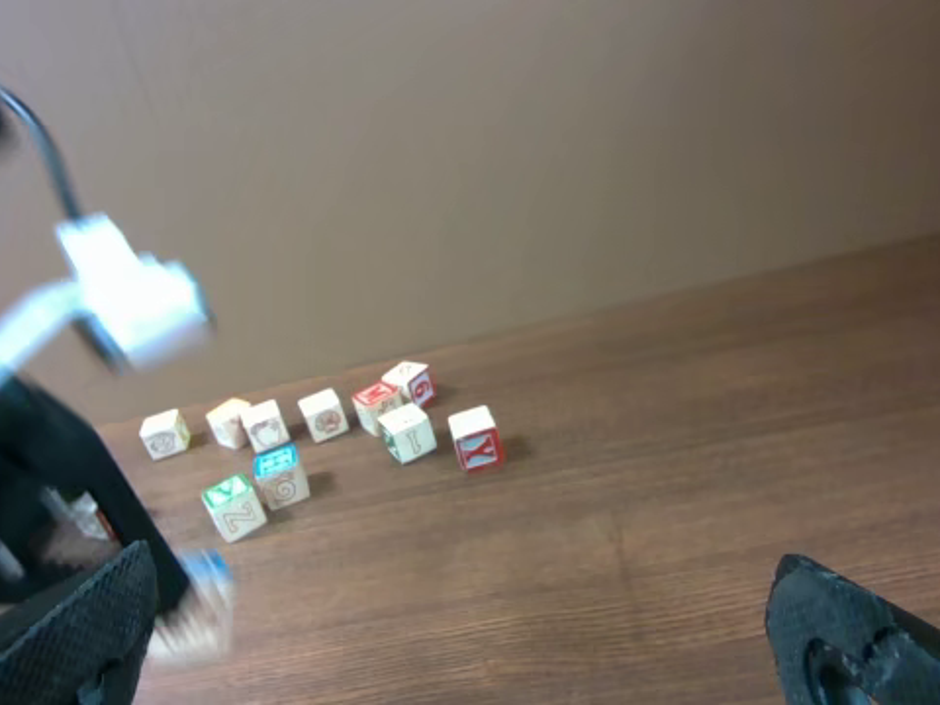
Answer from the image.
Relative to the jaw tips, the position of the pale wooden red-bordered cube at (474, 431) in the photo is higher.
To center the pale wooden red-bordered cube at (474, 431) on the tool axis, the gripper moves 0.7 cm to the right and 15.8 cm down.
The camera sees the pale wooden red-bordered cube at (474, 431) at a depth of 43.2 cm.
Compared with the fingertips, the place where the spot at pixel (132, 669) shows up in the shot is lower.
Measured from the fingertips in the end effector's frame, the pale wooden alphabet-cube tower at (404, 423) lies 4.4 cm to the left, 16.9 cm down and 32.8 cm forward.
